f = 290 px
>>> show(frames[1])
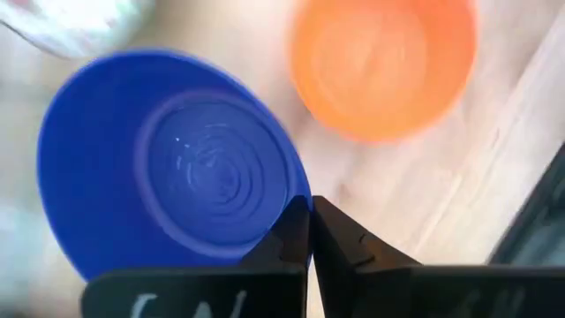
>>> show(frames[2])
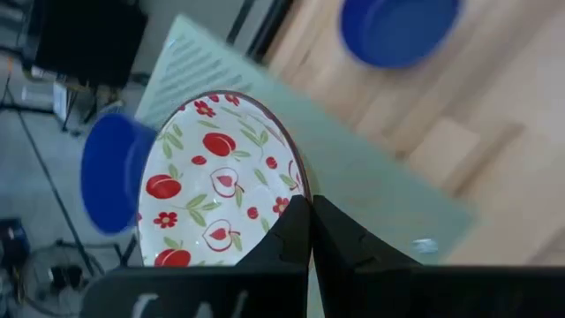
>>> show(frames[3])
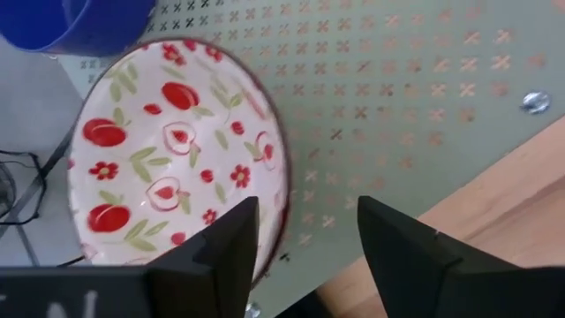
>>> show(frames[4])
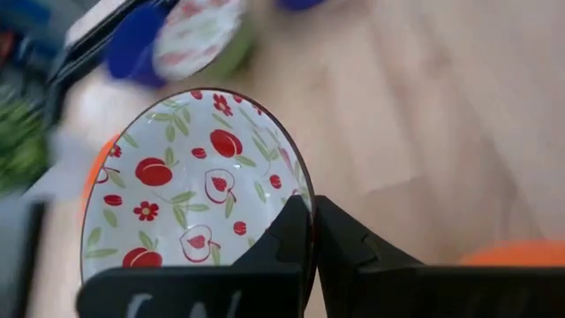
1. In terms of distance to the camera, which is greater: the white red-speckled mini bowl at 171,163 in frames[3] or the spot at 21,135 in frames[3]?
The spot at 21,135 in frames[3].
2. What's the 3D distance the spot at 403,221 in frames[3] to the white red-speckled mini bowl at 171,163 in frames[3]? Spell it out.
One hundred twenty millimetres.
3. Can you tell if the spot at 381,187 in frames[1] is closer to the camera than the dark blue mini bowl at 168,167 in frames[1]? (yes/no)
No.
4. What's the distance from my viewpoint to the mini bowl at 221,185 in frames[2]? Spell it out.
One hundred sixty-seven millimetres.
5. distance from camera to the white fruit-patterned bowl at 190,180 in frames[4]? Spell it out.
One hundred forty-three millimetres.
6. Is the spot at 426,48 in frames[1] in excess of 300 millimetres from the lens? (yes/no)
No.
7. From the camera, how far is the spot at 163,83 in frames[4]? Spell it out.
Three hundred eighty-five millimetres.
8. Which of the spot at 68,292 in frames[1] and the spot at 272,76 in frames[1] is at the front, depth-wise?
The spot at 272,76 in frames[1].
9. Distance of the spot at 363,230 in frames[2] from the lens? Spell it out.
Seventy-five millimetres.
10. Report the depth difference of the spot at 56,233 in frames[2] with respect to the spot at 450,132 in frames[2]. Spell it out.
Two thousand six hundred ninety-five millimetres.
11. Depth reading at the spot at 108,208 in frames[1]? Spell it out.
One hundred forty-three millimetres.
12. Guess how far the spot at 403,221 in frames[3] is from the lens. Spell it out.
Eighty millimetres.
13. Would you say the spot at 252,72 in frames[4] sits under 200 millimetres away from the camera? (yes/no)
No.
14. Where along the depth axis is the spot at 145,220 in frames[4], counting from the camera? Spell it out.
One hundred forty millimetres.
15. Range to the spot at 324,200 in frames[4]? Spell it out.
One hundred millimetres.
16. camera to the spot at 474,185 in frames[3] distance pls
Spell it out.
Two hundred fifty-nine millimetres.
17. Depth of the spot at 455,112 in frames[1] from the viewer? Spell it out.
Two hundred thirty-eight millimetres.
